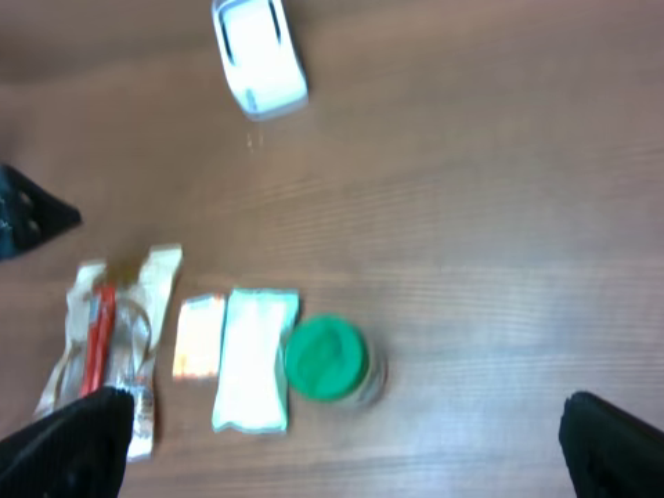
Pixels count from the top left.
1. How far left or right should I steer the arm to line up with the green-lidded jar (centimetres)? No need to be exact. Leave out the unit. Count right as positive.
-1
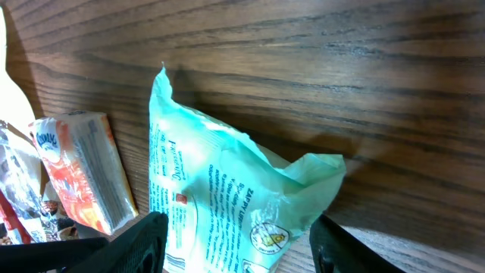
2. How far left or right should I steer the arm to line up with the packet located at (73,140) (centimetres)? No need to be exact. Leave out the unit. Use signs: + is right.
-9
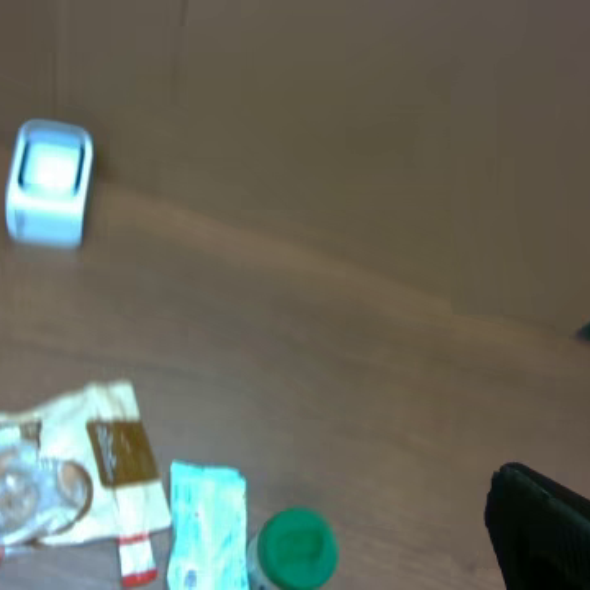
3. How far left or right should I steer the arm to line up with the green lid (centimetres)? No need to be exact. Leave out the unit. Use signs: + is right.
5
